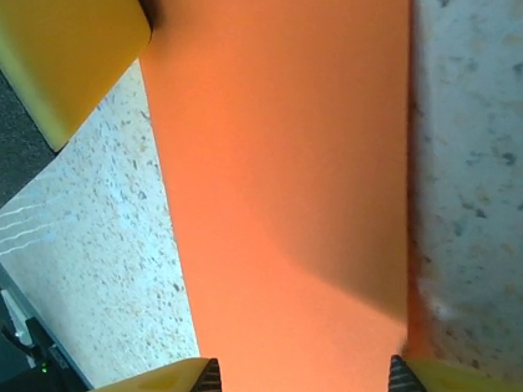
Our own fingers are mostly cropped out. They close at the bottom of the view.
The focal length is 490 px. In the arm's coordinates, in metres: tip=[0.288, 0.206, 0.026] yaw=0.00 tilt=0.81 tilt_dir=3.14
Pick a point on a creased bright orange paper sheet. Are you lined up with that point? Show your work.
Creased bright orange paper sheet: pixel (275, 59)
Where the gripper would land if it went straight down: (372, 332)
Error right in the picture ≈ -0.027 m
Error up in the picture ≈ 0.054 m
Picture right, in the arm's axes = (cos(yaw), sin(yaw)) = (cos(0.00), sin(0.00)) = (1.000, 0.000)
Picture up, in the arm's axes = (-sin(yaw), cos(yaw)) = (0.000, 1.000)
Move = error right × picture right + error up × picture up = -0.027 × (1.000, 0.000) + 0.054 × (0.000, 1.000) = (-0.027, 0.054) m
New position = tip + move = (0.288, 0.206) + (-0.027, 0.054) = (0.261, 0.260) m
Length of the move = √((-0.027)² + 0.054²) = 0.060 m
Lined up (within 0.02 m)? 0.060 ≥ 0.02, so no
